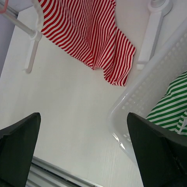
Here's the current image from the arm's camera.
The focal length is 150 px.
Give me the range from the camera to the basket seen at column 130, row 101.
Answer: From the look of it, the basket seen at column 130, row 101 is 31.4 centimeters from the camera.
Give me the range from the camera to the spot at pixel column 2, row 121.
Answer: From the look of it, the spot at pixel column 2, row 121 is 68.3 centimeters from the camera.
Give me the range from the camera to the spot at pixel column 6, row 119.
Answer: From the look of it, the spot at pixel column 6, row 119 is 66.7 centimeters from the camera.
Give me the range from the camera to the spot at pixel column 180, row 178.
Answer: From the look of it, the spot at pixel column 180, row 178 is 7.1 centimeters from the camera.
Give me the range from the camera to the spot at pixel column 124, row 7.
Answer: From the look of it, the spot at pixel column 124, row 7 is 48.7 centimeters from the camera.
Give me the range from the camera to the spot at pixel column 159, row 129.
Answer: From the look of it, the spot at pixel column 159, row 129 is 9.9 centimeters from the camera.
